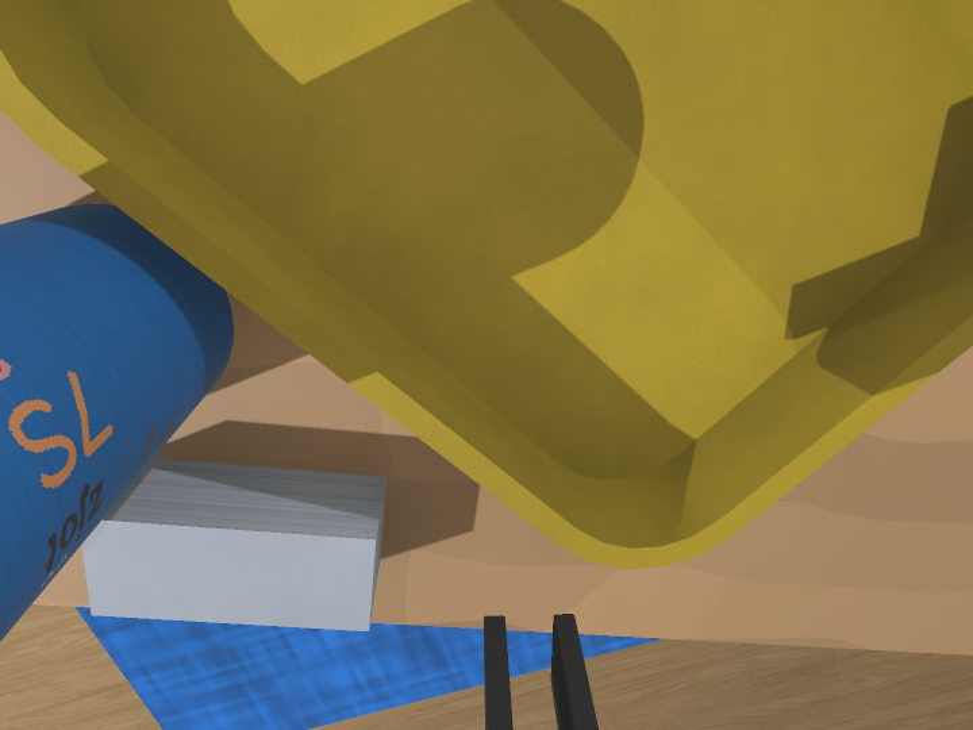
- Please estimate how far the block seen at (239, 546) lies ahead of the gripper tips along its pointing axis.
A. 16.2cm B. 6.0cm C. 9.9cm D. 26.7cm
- B.
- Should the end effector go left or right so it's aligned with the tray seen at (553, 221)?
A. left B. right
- B.
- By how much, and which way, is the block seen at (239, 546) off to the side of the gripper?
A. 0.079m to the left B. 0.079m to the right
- A.
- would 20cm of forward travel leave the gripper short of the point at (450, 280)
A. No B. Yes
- A.
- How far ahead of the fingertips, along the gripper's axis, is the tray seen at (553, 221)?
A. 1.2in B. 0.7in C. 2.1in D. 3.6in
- D.
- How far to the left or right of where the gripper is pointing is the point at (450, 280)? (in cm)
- 1.7cm to the left.
